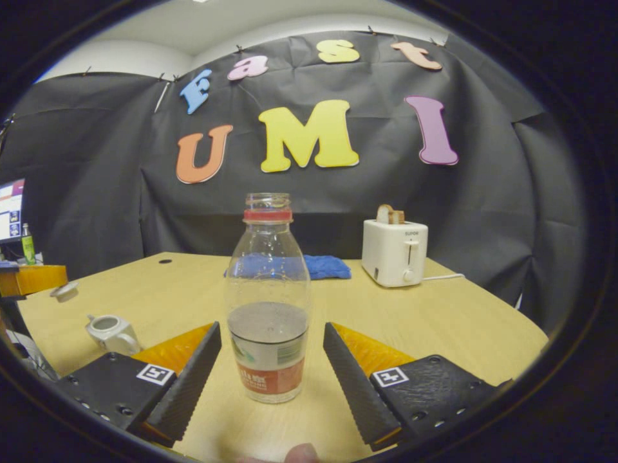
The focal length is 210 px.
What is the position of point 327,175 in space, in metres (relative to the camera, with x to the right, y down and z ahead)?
(0.072, -0.231, 0.753)

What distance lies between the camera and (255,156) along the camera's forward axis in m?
0.812

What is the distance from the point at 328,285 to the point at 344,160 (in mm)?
498

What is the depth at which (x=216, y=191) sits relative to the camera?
810 millimetres

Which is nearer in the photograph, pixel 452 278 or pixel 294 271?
pixel 294 271

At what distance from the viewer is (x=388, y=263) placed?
483mm

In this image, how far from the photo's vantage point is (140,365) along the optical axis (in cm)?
5.1

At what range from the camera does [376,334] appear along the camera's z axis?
0.953 ft

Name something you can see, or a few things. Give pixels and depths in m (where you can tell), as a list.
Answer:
- wooden table (442,321): 0.306 m
- clear water bottle (268,308)
- small grey teapot (111,332)
- teapot lid (65,291)

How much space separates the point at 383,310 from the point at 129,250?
3.515ft

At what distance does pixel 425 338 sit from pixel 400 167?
0.621m

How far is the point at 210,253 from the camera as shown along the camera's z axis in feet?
2.701

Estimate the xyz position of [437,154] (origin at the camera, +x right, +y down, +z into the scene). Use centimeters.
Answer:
(46.7, -31.5, 60.9)

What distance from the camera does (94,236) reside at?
2.200 feet

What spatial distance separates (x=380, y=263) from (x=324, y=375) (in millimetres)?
354

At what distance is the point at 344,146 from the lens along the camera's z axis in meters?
0.723

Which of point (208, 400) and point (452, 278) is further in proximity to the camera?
point (452, 278)

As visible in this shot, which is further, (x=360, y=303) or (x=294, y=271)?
(x=360, y=303)
